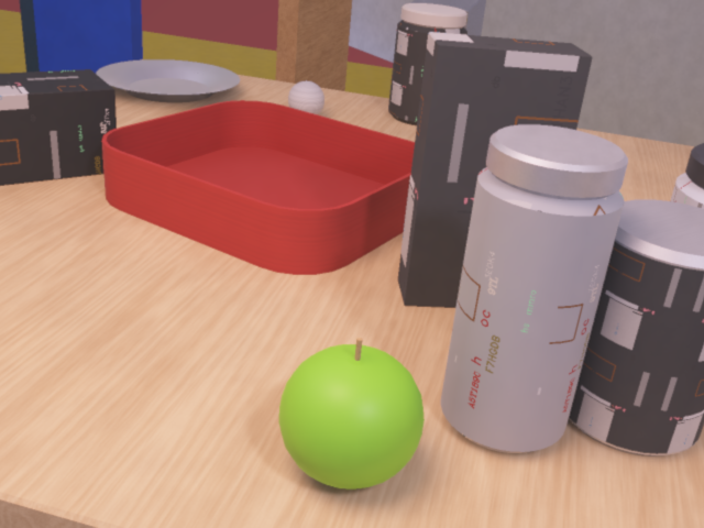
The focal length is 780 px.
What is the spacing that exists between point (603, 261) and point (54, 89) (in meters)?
0.460

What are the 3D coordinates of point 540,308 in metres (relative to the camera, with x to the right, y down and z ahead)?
(0.081, 0.019, 0.335)

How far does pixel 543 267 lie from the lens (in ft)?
1.072

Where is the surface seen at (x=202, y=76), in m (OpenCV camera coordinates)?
(-0.180, -0.226, 0.944)

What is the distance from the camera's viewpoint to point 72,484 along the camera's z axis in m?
0.336

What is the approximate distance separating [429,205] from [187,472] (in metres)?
0.212

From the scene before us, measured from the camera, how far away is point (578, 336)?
0.349 m

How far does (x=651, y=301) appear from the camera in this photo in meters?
0.347

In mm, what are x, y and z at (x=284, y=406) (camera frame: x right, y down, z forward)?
(-29, 61, 335)

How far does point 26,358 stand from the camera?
415mm

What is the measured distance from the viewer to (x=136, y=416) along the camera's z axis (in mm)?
380

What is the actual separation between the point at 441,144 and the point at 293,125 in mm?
295

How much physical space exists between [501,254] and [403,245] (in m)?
0.182

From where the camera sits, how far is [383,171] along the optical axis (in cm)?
68.1

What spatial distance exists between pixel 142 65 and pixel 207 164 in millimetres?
320

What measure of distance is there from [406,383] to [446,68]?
18.9 cm

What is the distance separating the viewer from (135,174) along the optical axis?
570mm

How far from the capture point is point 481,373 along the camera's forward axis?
359 mm
